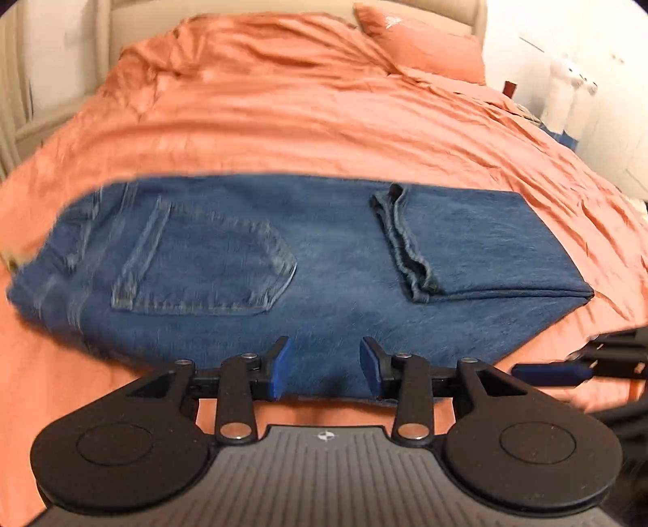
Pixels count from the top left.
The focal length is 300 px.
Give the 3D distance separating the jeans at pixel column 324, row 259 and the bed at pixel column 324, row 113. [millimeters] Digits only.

386

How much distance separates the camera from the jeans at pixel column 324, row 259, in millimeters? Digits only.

272

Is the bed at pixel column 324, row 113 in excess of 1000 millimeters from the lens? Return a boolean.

False

